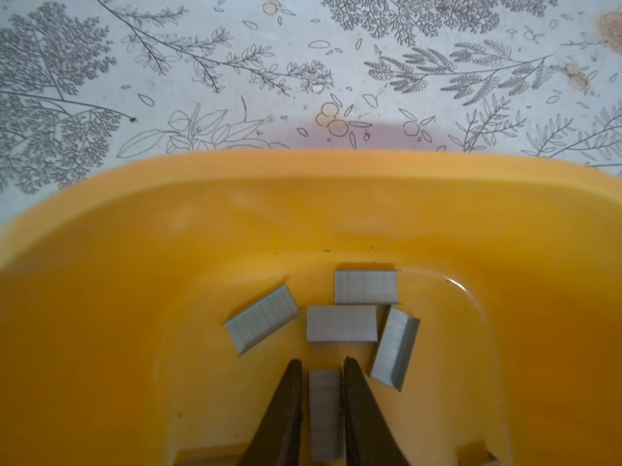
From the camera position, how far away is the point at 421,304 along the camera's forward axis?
0.350ft

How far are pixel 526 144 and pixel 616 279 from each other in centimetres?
9.1

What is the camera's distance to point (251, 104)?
12.5 centimetres

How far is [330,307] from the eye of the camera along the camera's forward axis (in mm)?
102

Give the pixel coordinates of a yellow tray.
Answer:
(318, 165)

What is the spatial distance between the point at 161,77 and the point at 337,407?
6.04 inches

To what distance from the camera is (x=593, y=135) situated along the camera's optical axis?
13.2 centimetres

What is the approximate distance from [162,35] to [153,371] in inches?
5.55

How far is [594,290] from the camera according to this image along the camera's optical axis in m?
0.07

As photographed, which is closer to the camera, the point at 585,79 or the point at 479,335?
the point at 479,335

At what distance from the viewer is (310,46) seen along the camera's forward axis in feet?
0.44

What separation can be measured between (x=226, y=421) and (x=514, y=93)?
198 millimetres

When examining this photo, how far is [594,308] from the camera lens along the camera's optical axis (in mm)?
72

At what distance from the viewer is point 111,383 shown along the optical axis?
0.256ft

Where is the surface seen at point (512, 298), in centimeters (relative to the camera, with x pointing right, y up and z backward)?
(7.7, -2.3, -9.6)

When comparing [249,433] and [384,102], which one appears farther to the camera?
[384,102]

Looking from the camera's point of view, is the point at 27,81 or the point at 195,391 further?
the point at 27,81

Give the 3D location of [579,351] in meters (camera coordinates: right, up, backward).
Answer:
(0.085, -0.035, -0.080)
